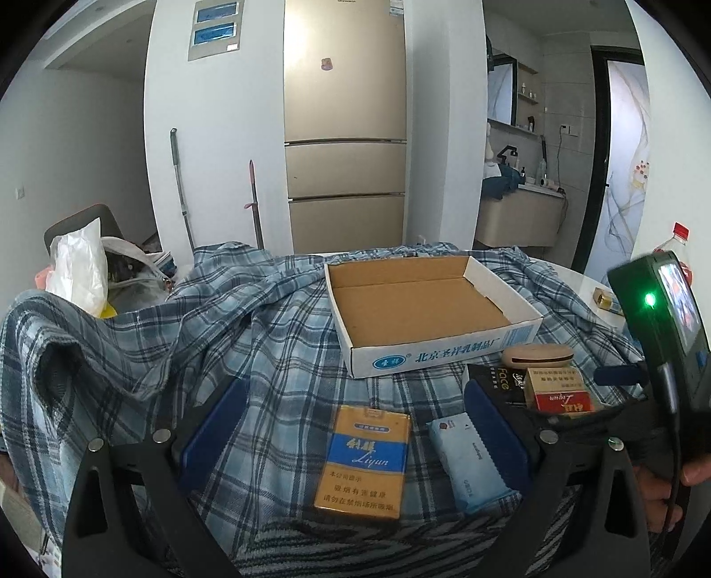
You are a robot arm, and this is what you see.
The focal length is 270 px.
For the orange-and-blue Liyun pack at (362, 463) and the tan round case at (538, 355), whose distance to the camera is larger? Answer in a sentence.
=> Of the two, the orange-and-blue Liyun pack at (362, 463) and the tan round case at (538, 355), the farther is the tan round case.
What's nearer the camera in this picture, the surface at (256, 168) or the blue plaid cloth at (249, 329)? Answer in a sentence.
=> Between the blue plaid cloth at (249, 329) and the surface at (256, 168), the nearer to the camera turns out to be the blue plaid cloth at (249, 329).
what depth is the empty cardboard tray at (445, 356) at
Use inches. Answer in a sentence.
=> Seen from the camera, the empty cardboard tray at (445, 356) lies at a depth of 10.2 in.
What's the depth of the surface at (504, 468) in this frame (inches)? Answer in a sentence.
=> From the viewpoint of this photo, the surface at (504, 468) is 2.7 in away.
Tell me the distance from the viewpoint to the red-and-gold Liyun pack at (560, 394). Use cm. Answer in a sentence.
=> The distance from the camera to the red-and-gold Liyun pack at (560, 394) is 16.7 cm.
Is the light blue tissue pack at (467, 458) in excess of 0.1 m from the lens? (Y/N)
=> Y
